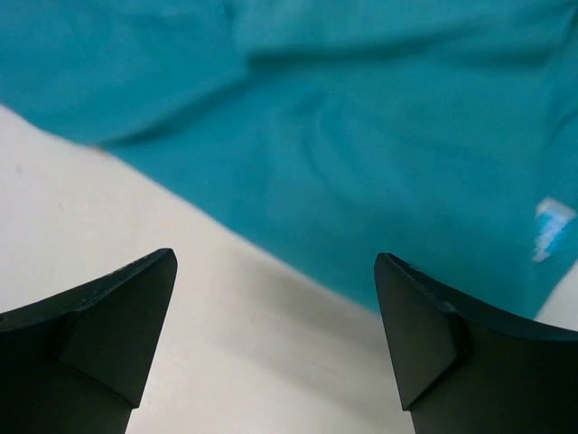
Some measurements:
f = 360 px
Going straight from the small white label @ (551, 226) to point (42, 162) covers 352mm.
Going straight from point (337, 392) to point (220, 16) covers 244mm.
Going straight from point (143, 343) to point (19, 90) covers 276mm.
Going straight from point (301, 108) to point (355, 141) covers 37mm.
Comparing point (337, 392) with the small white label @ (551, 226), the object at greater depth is point (337, 392).
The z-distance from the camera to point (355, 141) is 196mm.
